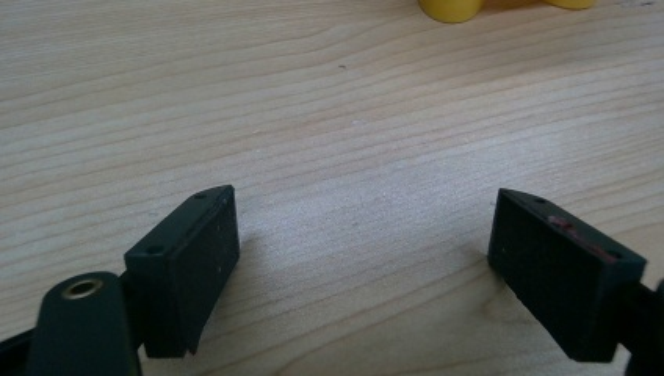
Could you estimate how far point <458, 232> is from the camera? Point <458, 232> has a depth from the camera of 10.6 centimeters.
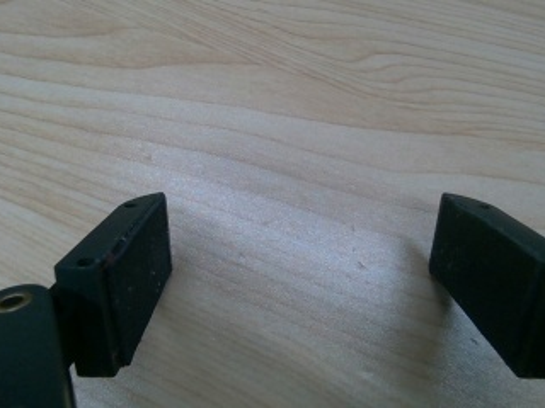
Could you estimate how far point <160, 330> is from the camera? Point <160, 330> has a depth from the camera of 9.6 centimeters.
